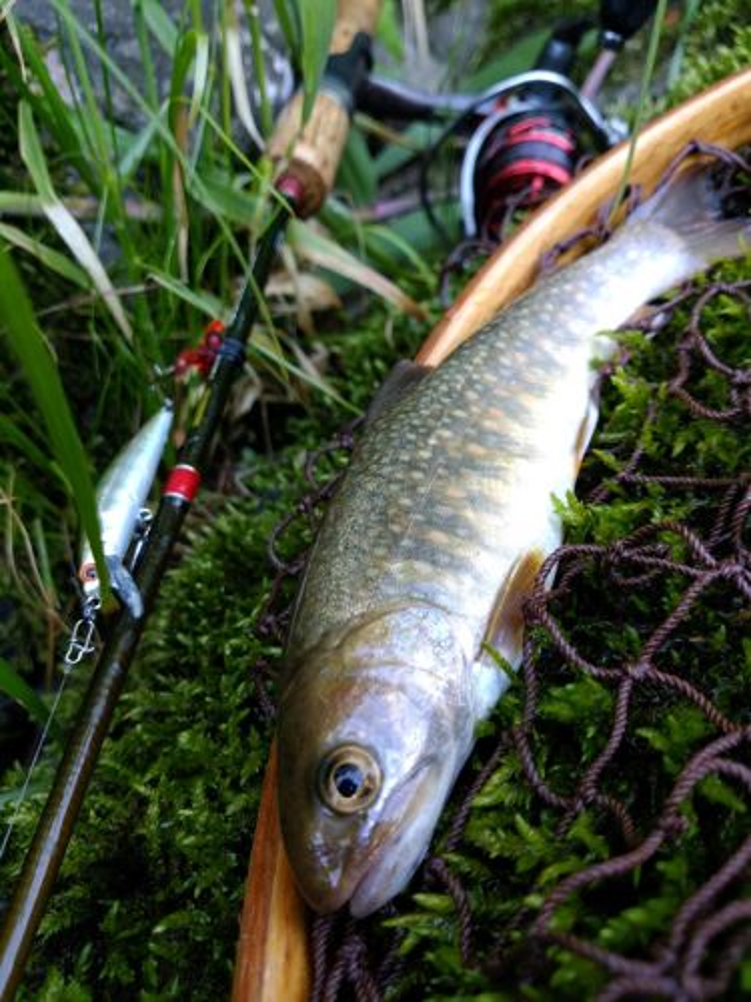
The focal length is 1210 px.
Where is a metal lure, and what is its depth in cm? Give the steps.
Position in the image: (125, 510)
Edge pixels: (95, 608), (165, 403)
Apparent size = √((165 - 95)² + (608 - 403)²) = 217 px
Physical size ≈ 4.9 cm
Depth = focal length × physical size / apparent size = 1210 × 4.9 / 217 = 27.3 cm
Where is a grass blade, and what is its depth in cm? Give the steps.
Position in the image: (65, 217)
Edge pixels: (19, 105), (129, 339)
Apparent size = √((129 - 19)² + (339 - 105)²) = 259 px
Physical size ≈ 6.3 cm
Depth = focal length × physical size / apparent size = 1210 × 6.3 / 259 = 29.4 cm
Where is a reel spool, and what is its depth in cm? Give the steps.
Position in the image: (521, 167)
Edge pixels: (475, 231), (561, 115)
Apparent size = √((561 - 475)² + (231 - 115)²) = 144 px
Physical size ≈ 4.3 cm
Depth = focal length × physical size / apparent size = 1210 × 4.3 / 144 = 36.1 cm
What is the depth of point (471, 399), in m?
0.28
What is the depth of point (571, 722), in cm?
24.0
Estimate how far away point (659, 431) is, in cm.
27.8
